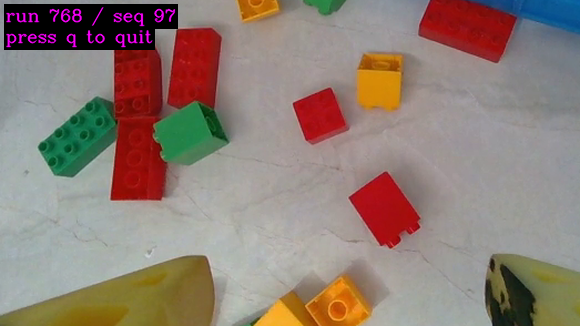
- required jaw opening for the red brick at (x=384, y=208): 3.1 centimeters
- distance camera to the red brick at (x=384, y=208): 28.6 centimeters
